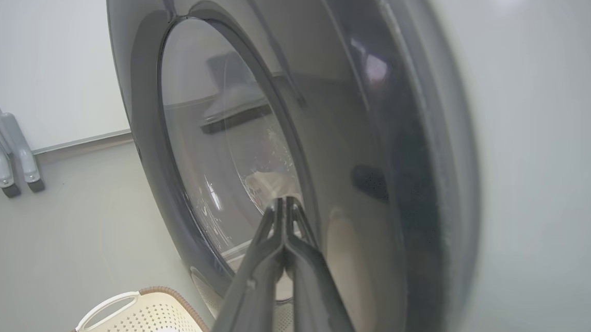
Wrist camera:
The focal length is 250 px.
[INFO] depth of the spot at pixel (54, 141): 39.1 in
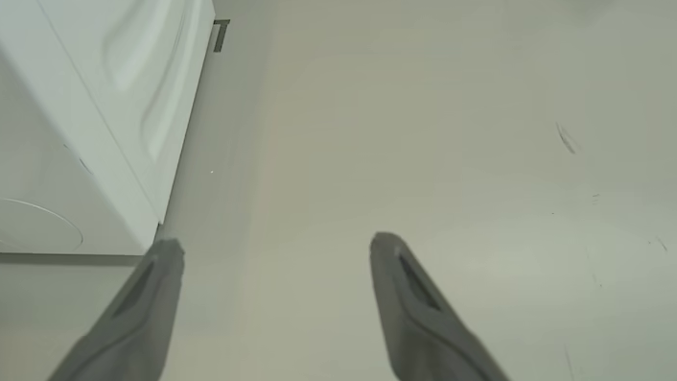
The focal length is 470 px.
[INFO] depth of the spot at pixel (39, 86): 11.6 in
